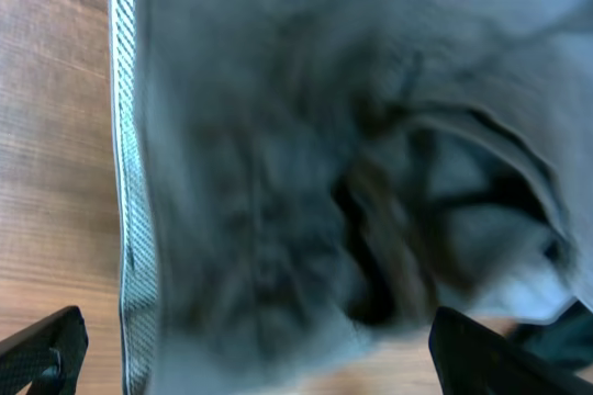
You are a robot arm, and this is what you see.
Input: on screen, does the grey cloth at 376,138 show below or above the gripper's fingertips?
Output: In the camera image, the grey cloth at 376,138 is above the gripper's fingertips.
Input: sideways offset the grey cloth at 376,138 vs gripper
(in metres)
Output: The arm's lateral step to align the jaws with the grey cloth at 376,138 is 0.052 m right.
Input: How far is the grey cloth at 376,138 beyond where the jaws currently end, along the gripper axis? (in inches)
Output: Counting only the direction the gripper points, the grey cloth at 376,138 is ahead of the jaw tips by 3.3 in.
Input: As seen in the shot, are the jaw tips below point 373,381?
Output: No.
